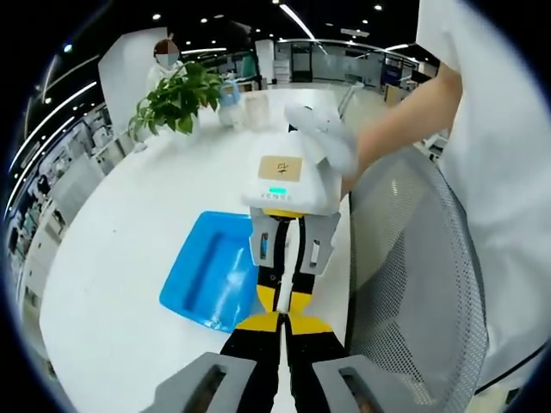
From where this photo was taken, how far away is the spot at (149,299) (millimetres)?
236 mm

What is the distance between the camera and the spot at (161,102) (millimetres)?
404 mm

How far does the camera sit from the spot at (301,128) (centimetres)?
9.6 cm

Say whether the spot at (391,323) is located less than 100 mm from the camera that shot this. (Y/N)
N

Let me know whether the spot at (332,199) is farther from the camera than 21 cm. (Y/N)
N

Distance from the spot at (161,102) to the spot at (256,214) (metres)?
0.603 m

